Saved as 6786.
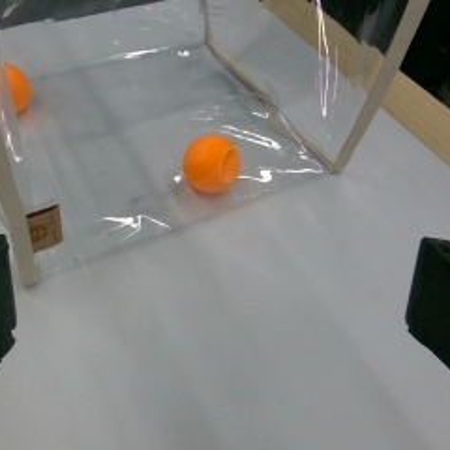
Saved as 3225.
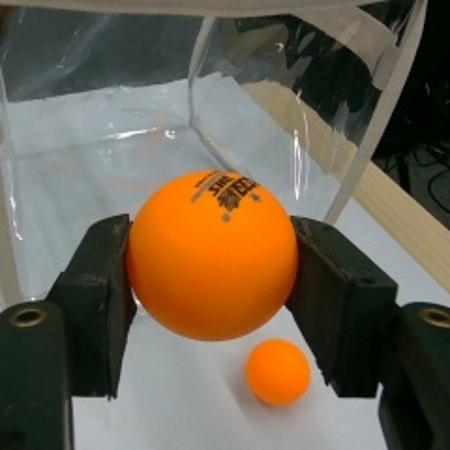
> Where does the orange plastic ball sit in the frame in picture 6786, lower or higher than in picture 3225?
higher
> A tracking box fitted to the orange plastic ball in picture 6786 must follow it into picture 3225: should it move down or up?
down
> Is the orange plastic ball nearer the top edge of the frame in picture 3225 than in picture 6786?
no
